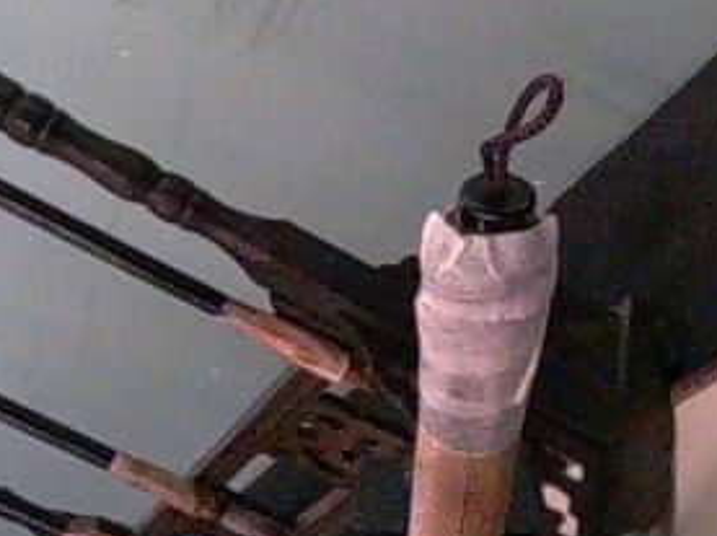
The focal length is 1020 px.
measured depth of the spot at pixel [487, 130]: 464 mm.
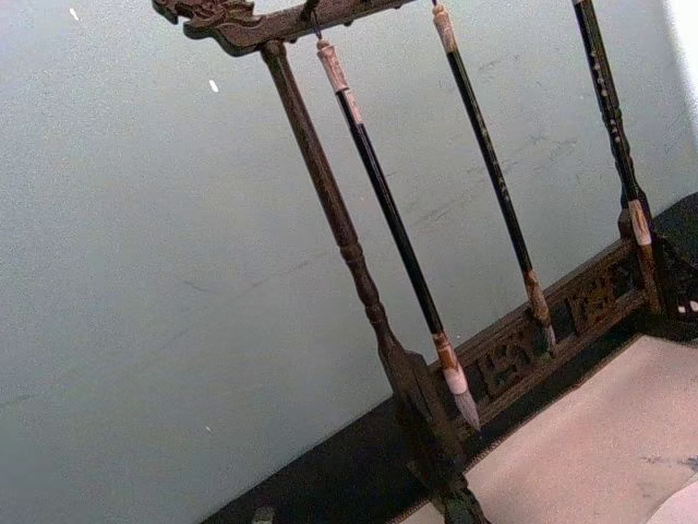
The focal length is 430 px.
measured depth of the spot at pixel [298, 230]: 406 mm.
